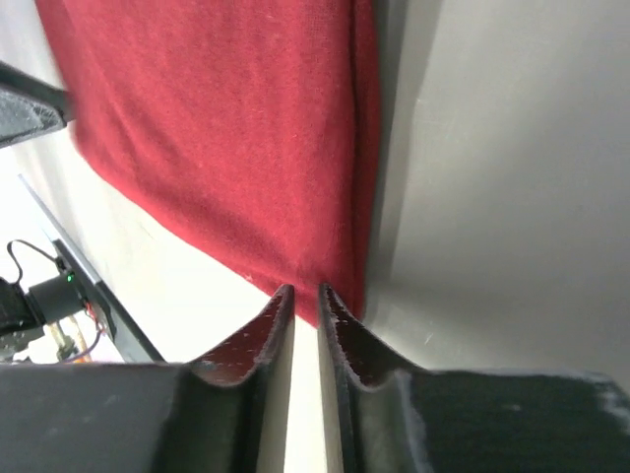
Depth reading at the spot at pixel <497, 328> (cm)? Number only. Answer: 11.1
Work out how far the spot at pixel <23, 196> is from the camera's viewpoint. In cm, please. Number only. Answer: 71.2
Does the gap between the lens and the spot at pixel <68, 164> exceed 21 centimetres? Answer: yes
